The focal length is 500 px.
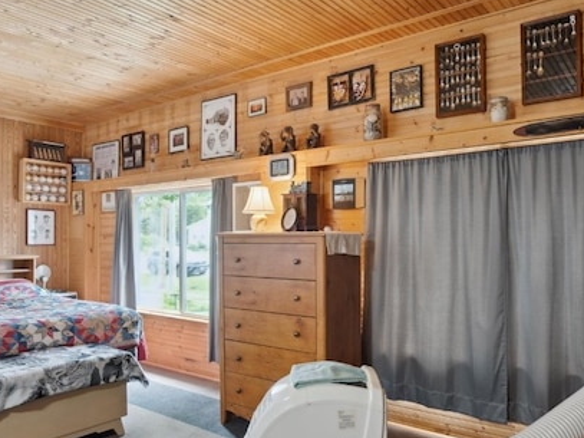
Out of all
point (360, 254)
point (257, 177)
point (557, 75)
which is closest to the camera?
point (557, 75)

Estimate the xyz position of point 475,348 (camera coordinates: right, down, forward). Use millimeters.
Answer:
(1183, 833, 3166)

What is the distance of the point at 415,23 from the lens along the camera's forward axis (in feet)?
11.2

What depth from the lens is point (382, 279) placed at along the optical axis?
11.7 ft

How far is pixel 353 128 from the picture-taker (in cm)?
389

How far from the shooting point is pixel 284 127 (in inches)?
169

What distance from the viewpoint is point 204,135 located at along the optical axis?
194 inches

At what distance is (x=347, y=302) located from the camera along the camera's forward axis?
11.2 feet

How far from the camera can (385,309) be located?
354 centimetres

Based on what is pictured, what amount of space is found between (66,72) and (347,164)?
2.60m

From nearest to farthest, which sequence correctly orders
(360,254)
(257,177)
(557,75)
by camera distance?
(557,75) < (360,254) < (257,177)

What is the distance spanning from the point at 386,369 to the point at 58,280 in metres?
4.38

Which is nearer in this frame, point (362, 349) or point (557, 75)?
point (557, 75)

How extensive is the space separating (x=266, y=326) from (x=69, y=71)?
2.83 meters

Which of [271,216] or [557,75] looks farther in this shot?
[271,216]

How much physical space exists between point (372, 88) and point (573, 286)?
76.5 inches

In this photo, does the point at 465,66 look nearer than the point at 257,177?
Yes

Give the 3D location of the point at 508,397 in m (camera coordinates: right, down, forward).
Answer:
(1.35, 1.11, 3.05)

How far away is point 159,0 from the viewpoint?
3.12m

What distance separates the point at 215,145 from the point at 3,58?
1.85 meters

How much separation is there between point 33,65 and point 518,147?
3813 mm

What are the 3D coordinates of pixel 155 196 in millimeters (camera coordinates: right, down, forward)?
(-1542, -255, 5634)

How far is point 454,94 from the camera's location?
339 centimetres
